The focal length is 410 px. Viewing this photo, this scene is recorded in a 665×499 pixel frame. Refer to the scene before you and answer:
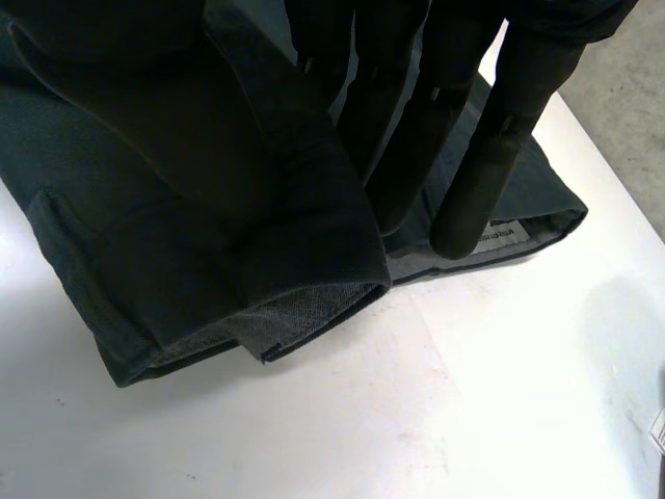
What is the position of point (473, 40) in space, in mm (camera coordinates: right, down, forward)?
(39, -56, 111)

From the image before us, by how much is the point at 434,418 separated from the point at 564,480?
3.96 inches

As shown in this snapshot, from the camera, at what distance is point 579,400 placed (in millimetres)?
275

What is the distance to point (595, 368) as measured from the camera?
30.5 cm

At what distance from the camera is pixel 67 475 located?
116mm

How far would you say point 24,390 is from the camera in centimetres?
11.9

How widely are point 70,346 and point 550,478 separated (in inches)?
9.72

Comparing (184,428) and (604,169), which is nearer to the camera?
(184,428)

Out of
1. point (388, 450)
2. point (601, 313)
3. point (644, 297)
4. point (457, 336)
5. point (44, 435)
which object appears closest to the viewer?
point (44, 435)

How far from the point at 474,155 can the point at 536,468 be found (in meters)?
0.19

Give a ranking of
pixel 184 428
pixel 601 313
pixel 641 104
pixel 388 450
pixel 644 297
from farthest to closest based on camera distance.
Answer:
pixel 641 104 → pixel 644 297 → pixel 601 313 → pixel 388 450 → pixel 184 428

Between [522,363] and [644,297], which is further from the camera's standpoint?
[644,297]

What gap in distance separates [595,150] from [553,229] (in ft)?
1.28

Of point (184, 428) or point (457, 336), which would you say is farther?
point (457, 336)

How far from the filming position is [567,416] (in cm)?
26.1

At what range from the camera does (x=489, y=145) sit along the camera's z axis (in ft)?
0.40

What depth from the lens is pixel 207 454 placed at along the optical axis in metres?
0.14

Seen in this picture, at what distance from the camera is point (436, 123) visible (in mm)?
130

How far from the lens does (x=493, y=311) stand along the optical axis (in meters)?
0.27

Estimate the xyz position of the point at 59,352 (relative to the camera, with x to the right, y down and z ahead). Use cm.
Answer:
(-8.5, 3.4, 12.8)

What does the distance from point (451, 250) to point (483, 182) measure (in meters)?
0.02

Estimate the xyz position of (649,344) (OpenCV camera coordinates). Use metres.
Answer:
(0.299, 0.092, 0.378)

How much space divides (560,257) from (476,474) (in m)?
0.23
